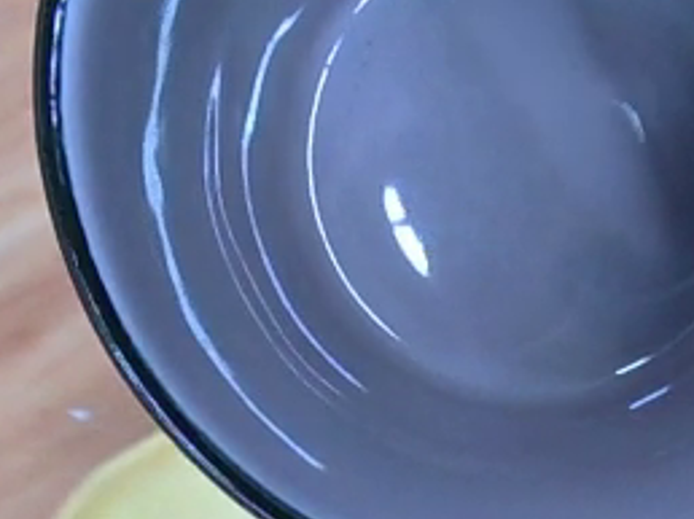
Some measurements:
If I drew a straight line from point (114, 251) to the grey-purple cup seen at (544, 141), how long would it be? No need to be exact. I get 5 cm.
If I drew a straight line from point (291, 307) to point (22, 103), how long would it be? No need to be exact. I get 17 cm.
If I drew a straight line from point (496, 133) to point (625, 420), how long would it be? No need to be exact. I get 4 cm.
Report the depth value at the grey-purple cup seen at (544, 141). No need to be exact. Around 13 cm.
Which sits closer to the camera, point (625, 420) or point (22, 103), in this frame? Point (625, 420), I think.
